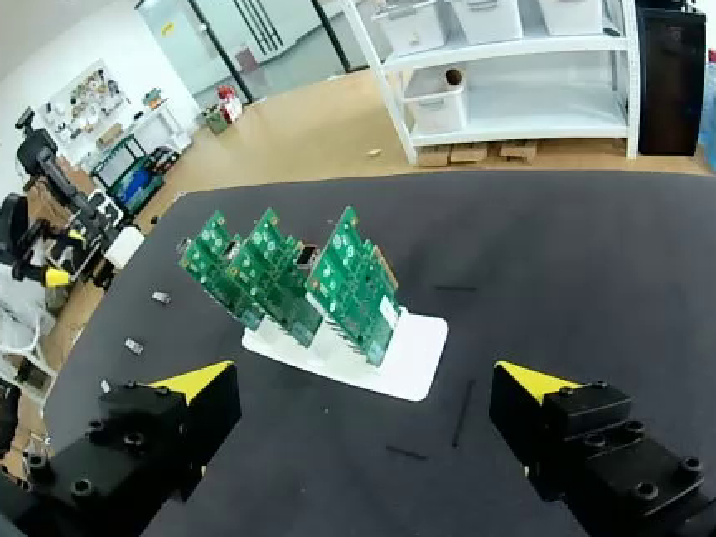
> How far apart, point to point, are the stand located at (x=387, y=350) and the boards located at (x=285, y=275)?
About 4.1 inches
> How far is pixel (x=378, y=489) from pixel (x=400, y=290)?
About 7.6 inches
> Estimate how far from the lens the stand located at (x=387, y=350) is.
About 11.2 inches
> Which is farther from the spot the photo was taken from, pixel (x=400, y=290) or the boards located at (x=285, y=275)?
Pixel (x=400, y=290)
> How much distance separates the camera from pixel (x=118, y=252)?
About 75.1 inches
